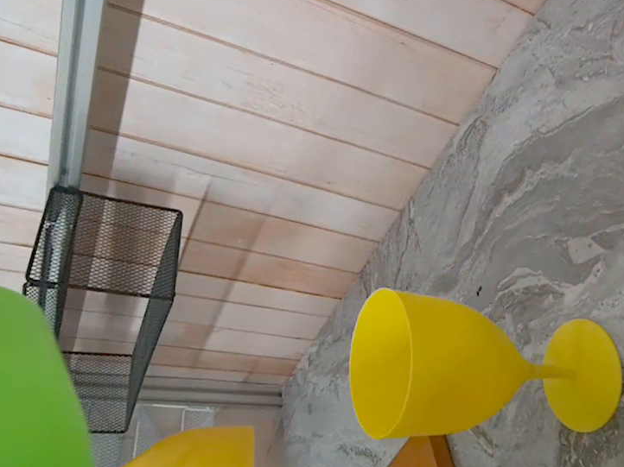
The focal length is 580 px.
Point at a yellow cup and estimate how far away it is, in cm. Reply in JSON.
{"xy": [441, 367], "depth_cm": 33.1}
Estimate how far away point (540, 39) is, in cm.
53.4
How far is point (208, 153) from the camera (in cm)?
65.8
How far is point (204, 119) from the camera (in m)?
0.63
